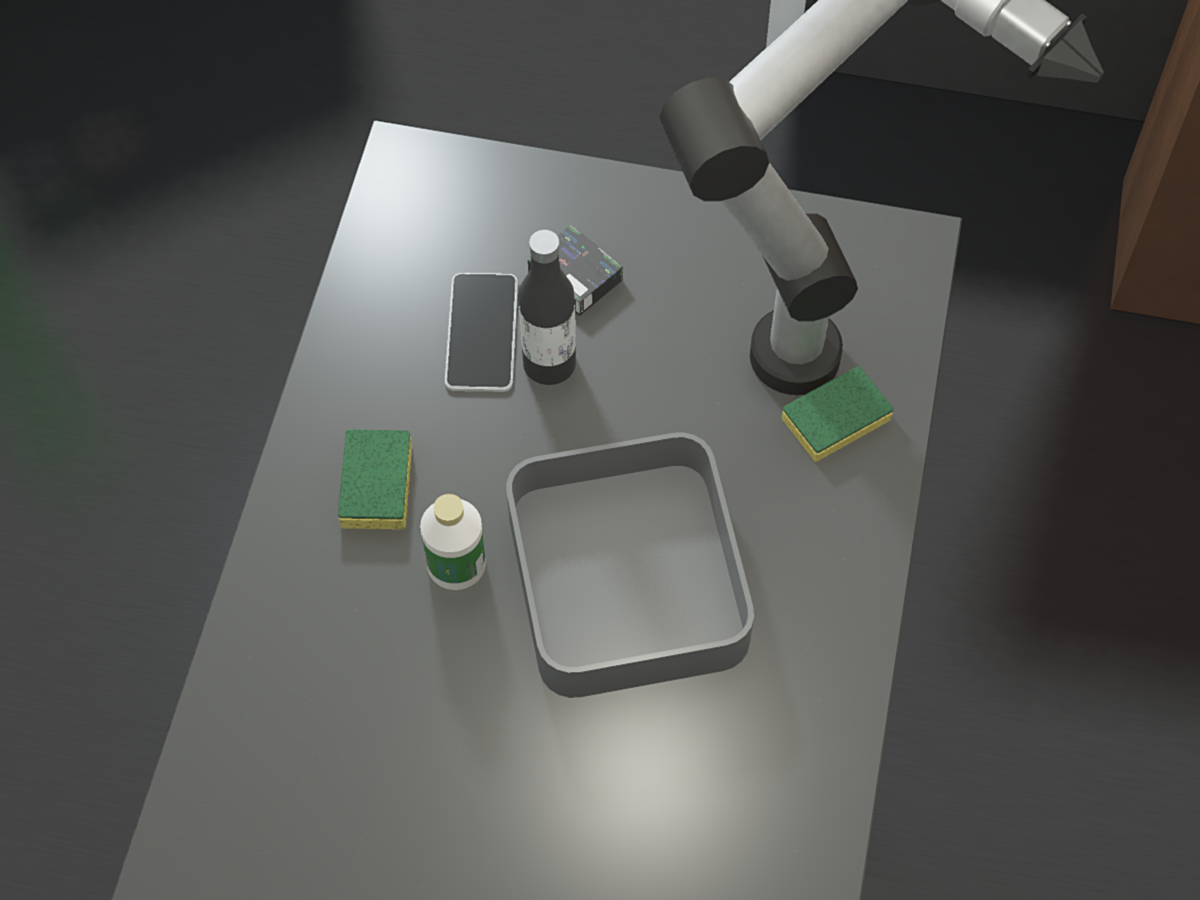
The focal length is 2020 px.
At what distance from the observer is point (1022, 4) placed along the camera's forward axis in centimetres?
200.3

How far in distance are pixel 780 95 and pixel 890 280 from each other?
487mm

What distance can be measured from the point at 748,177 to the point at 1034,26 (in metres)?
0.357

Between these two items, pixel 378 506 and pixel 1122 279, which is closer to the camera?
pixel 378 506

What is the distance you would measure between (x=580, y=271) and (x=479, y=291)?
4.66 inches

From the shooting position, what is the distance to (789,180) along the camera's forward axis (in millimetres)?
3415

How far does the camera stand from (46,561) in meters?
3.058

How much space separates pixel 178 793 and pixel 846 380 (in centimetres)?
83.9

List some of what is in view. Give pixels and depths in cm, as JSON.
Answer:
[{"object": "box", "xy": [586, 268], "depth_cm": 230.3}, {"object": "bin", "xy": [628, 565], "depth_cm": 214.2}]

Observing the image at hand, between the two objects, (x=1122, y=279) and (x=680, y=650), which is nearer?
(x=680, y=650)

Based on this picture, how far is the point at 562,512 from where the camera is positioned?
217.4 centimetres

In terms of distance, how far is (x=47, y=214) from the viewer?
3.382m

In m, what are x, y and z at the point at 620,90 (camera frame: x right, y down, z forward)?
(0.036, -0.626, 3.513)

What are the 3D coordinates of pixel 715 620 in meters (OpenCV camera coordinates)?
(0.121, 0.178, 2.110)

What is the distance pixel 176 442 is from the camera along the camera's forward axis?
316.1 centimetres

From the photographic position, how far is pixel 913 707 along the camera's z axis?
293.7 centimetres

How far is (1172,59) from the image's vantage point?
3.087 metres

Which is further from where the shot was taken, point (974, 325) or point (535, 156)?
point (974, 325)
